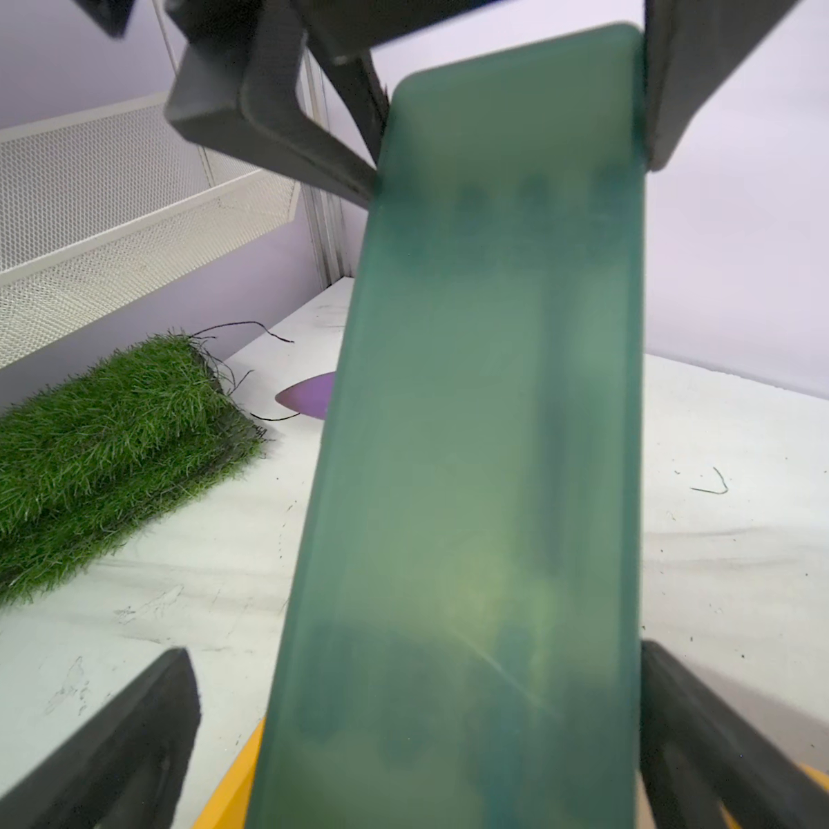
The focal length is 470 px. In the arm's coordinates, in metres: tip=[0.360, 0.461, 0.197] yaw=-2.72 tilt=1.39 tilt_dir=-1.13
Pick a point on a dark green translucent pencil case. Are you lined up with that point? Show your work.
Dark green translucent pencil case: at (473, 466)
Spot straight below the gripper: (407, 670)
Gap right in the picture: about 0.016 m
Gap up in the picture: about 0.024 m
Picture right, in the arm's axes = (cos(yaw), sin(yaw)) = (cos(-2.72), sin(-2.72)) = (-0.912, -0.409)
Picture up, in the arm's axes = (-sin(yaw), cos(yaw)) = (0.409, -0.912)
Move = gap right * picture right + gap up * picture up = 0.016 * (-0.912, -0.409) + 0.024 * (0.409, -0.912) = (-0.005, -0.028) m
Goal = tip + move = (0.360, 0.461) + (-0.005, -0.028) = (0.355, 0.433) m
Distance to move = sqrt((-0.005)^2 + (-0.028)^2) = 0.028 m
Lined up (within 0.02 m)? 0.028 >= 0.02, so no
